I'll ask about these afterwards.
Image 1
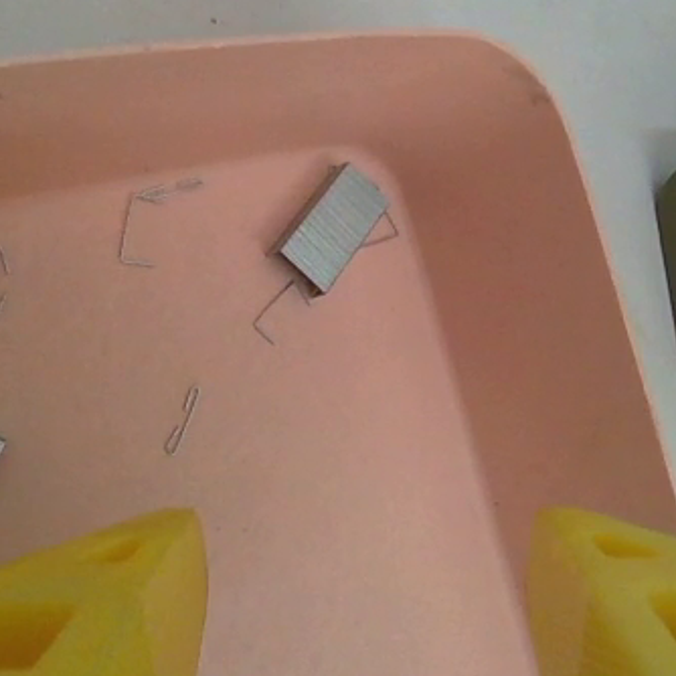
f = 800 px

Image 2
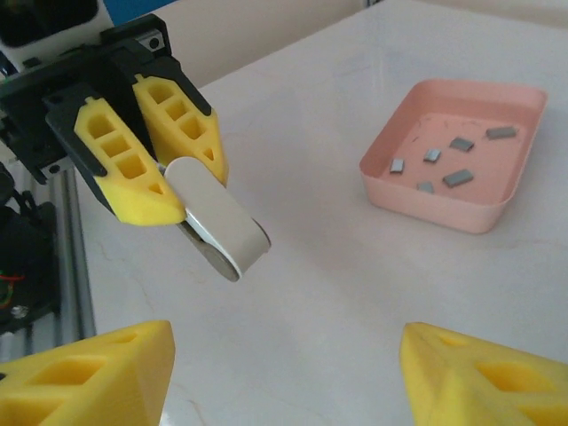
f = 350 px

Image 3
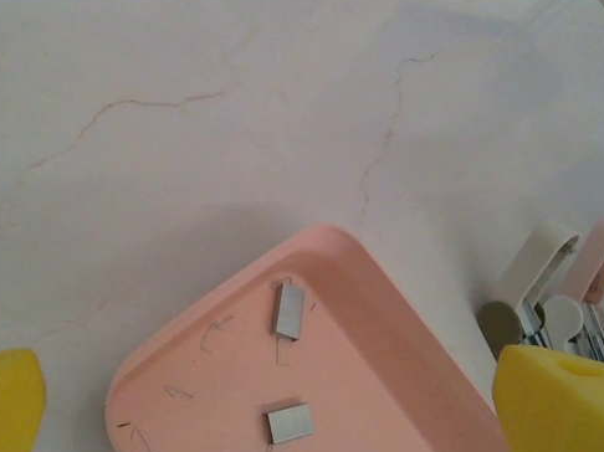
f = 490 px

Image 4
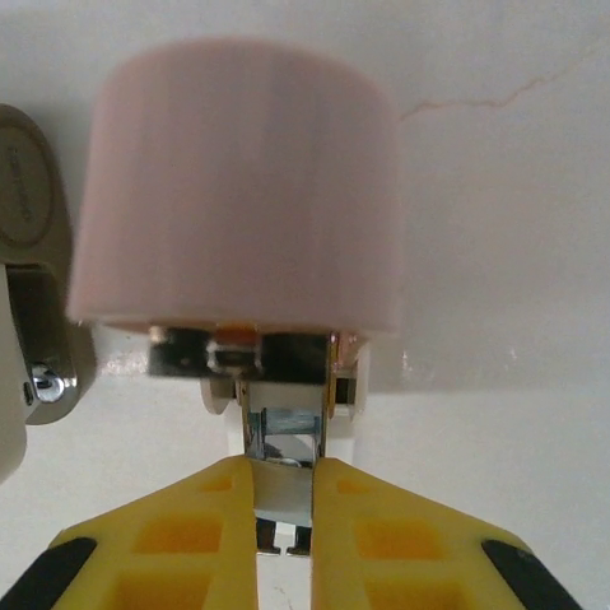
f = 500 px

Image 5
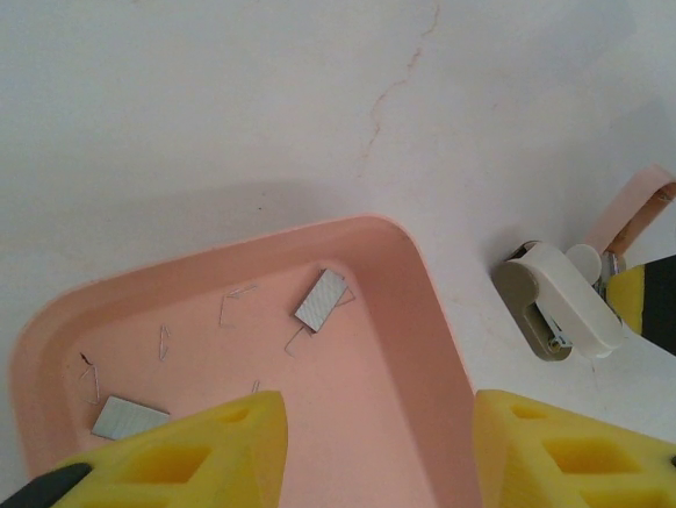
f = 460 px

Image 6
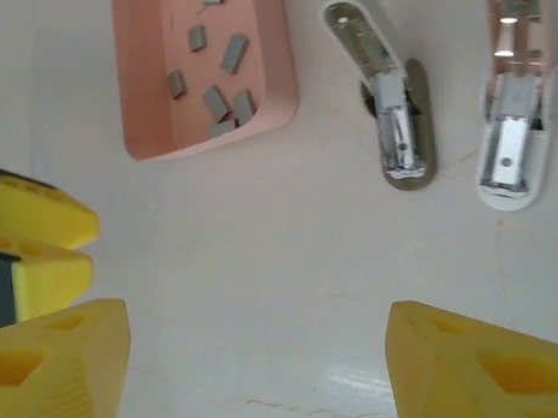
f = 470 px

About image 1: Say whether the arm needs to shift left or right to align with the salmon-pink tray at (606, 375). right
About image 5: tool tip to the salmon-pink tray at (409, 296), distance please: 92 millimeters
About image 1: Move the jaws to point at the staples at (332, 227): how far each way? left: 6 millimeters; up: 9 millimeters
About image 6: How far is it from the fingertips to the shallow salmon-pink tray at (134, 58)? 302 millimeters
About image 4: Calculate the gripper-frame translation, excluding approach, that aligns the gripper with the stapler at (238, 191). left: 6 millimeters; up: 59 millimeters
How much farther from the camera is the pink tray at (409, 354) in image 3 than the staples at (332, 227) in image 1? 69 millimeters
